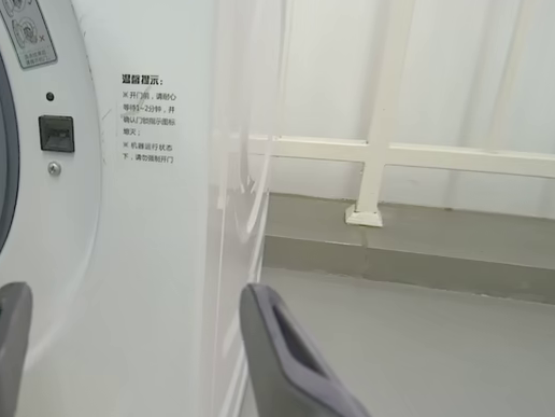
Q: Estimate how far from the lens pixel 543,9 is. Report lengths in cm.
A: Around 108.2 cm
Q: Which of pixel 310,210 or pixel 211,411 is the shorter distance from the camera?
A: Pixel 211,411
Q: Is the camera more than 21 cm away from pixel 202,220? (Y/N)
A: Y
Q: Which has the larger distance to the camera, pixel 165,343 or pixel 331,56?
A: Pixel 331,56
